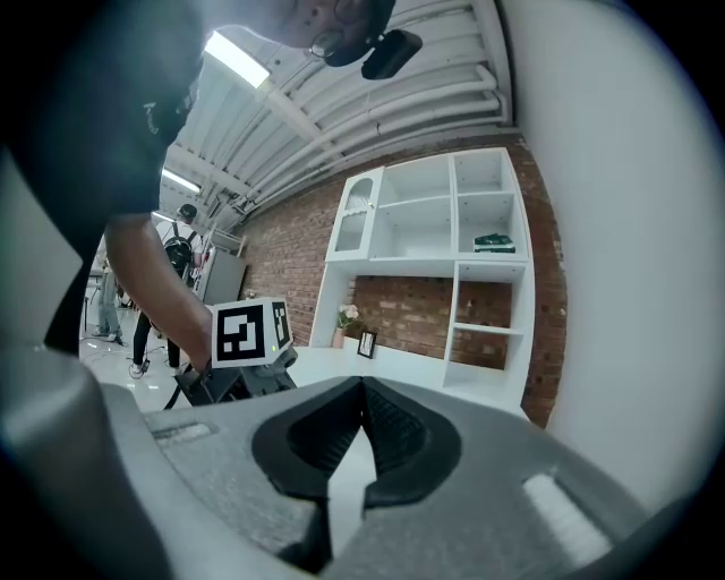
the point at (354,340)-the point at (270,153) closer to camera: The point at (354,340)
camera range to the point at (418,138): 131 cm
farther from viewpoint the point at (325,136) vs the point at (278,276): The point at (278,276)
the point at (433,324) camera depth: 96 cm
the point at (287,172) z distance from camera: 210 cm
